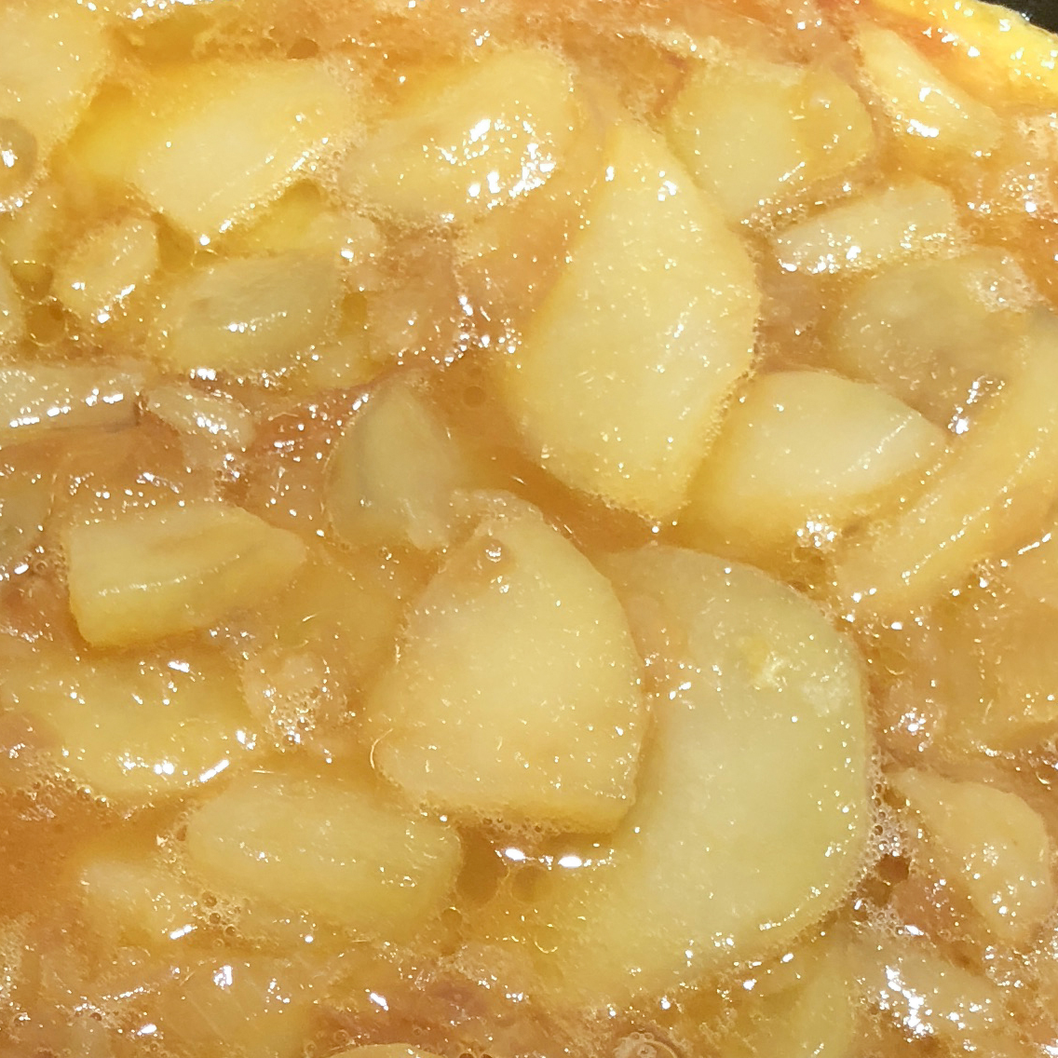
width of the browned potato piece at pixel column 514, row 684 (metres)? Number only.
0.03
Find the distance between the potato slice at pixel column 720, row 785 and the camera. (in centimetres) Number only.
35
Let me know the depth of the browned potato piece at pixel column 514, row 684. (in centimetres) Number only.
35
